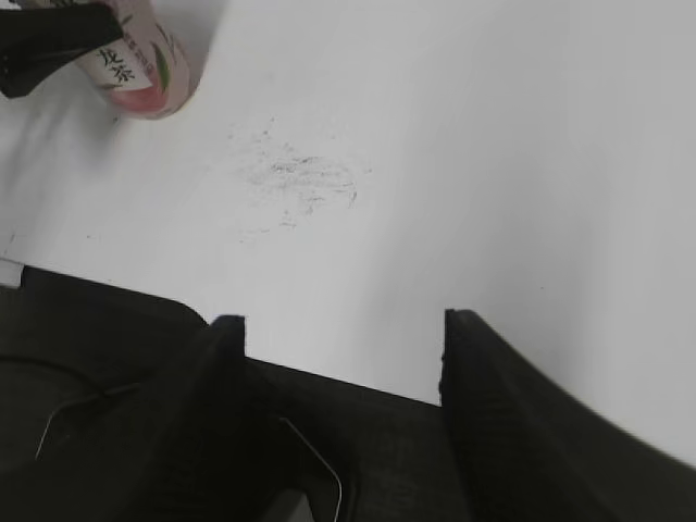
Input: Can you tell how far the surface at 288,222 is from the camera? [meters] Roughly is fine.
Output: approximately 0.37 meters
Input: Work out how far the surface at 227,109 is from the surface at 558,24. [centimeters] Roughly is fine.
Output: approximately 25 centimeters
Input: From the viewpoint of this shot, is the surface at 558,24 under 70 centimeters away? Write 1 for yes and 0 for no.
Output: 1
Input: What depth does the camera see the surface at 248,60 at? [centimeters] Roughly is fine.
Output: approximately 40 centimeters
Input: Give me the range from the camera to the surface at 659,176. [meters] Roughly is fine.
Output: approximately 0.36 meters
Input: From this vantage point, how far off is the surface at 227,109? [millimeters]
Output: approximately 392 millimeters
